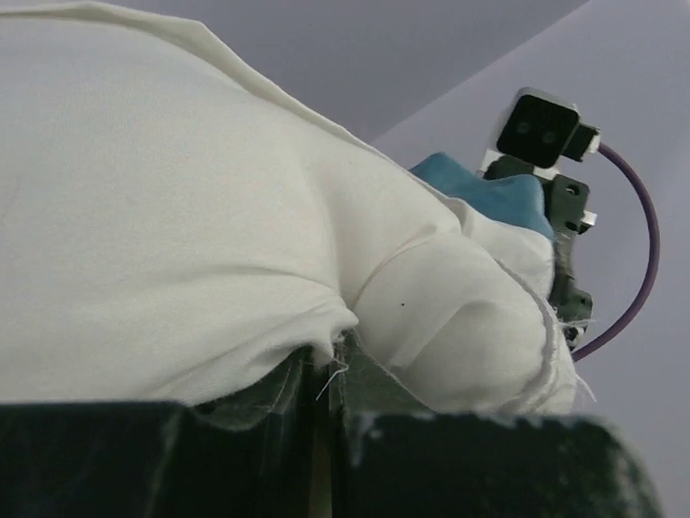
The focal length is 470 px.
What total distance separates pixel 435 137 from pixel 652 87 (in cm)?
34.3

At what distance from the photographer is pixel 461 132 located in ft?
2.755

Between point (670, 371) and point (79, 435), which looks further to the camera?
point (670, 371)

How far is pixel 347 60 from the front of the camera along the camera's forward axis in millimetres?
632

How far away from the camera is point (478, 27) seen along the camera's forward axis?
2.310ft

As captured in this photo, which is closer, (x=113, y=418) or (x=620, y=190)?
(x=113, y=418)

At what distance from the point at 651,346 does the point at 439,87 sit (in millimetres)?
540

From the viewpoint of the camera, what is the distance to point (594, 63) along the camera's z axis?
0.761m

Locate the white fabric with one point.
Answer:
(300, 308)

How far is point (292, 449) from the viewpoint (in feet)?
0.254

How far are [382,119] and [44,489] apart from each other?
0.853 m

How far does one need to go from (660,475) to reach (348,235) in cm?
77.1

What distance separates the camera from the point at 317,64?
60.7 centimetres

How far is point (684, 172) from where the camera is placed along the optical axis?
0.704 m

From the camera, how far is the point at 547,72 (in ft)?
2.588

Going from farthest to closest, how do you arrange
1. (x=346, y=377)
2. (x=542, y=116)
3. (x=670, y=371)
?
(x=670, y=371) > (x=542, y=116) > (x=346, y=377)

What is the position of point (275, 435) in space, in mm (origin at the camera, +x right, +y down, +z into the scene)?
(-10, 24, 64)

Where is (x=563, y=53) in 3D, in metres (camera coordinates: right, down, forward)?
(0.364, -0.342, 0.780)
